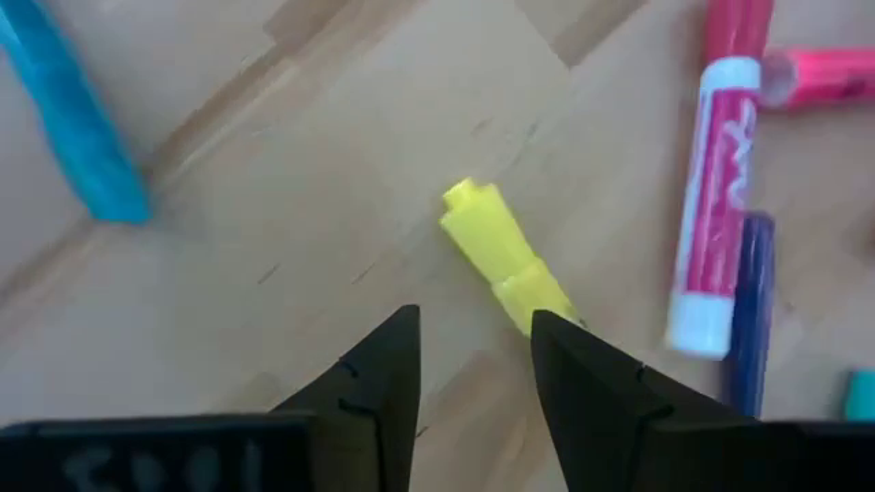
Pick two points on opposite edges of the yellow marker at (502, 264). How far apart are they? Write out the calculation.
Real size ≈ 1.5 cm
Edge pixels: (484, 277), (530, 247)
Apparent size = √((530 - 484)² + (277 - 247)²) = 55 px
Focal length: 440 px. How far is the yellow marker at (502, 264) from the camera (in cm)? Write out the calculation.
Depth = focal length × real size / apparent size = 440 × 1.5 / 55 = 12.0 cm
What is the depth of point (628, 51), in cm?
13.9
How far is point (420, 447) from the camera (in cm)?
12.8
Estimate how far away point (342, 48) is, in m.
0.118
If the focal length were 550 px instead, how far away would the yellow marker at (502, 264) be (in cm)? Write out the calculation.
Depth = focal length × real size / apparent size = 550 × 1.5 / 55 = 15.0 cm
